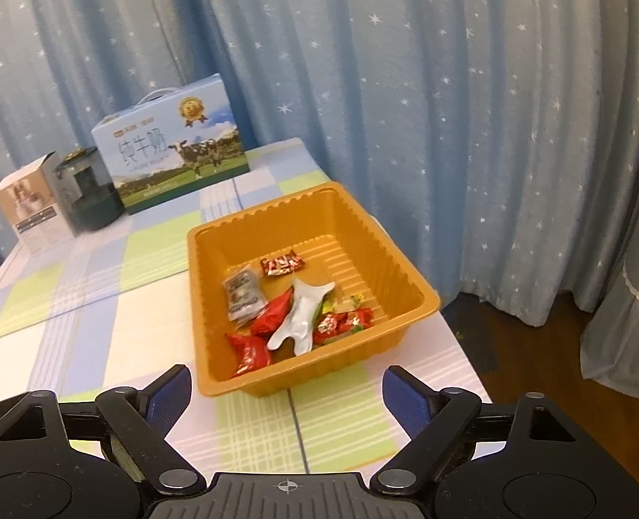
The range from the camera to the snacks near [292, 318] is 38.3 cm.
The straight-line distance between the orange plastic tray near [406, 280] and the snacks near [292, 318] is 12.2 cm.
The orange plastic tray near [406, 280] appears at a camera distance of 35.0 cm.
